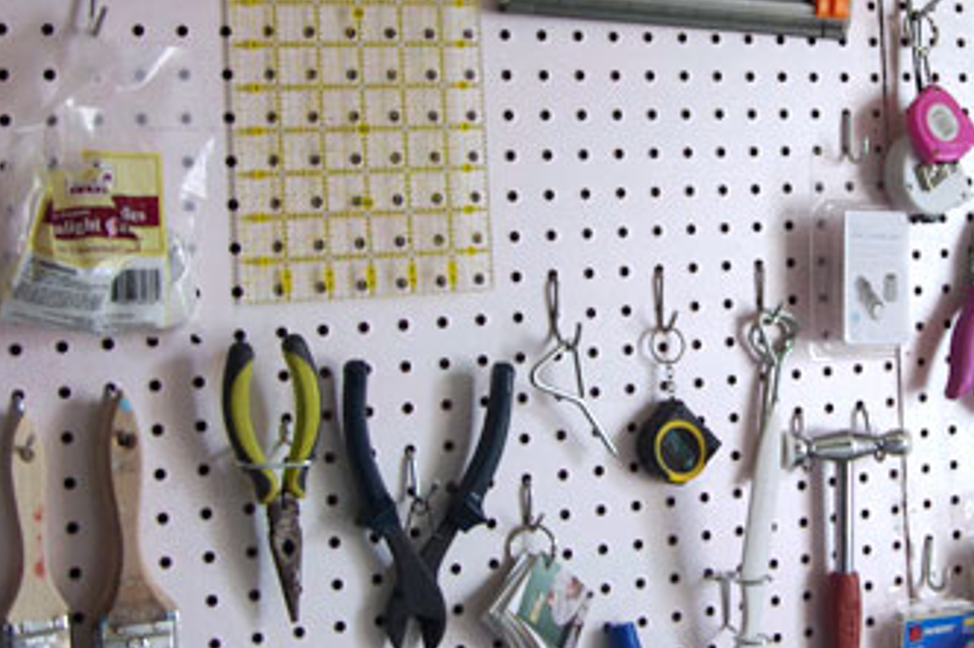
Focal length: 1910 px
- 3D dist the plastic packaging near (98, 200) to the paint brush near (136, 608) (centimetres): 21
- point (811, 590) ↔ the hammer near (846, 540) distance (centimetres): 4
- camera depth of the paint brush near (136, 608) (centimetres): 99
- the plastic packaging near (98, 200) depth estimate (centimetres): 98
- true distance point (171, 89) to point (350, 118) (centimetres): 10
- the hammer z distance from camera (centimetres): 119
